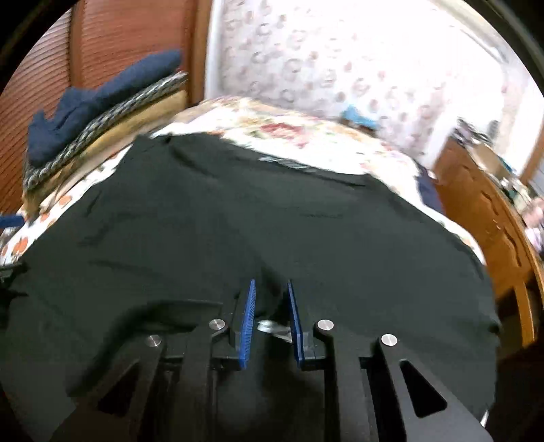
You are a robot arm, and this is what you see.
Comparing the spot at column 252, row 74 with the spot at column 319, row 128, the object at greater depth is the spot at column 252, row 74.
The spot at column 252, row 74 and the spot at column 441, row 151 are 76.6 in apart.
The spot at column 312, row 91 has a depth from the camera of 62.3 in.
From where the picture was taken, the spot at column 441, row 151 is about 56.6 in away.
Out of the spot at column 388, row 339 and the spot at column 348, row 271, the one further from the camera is the spot at column 348, row 271.
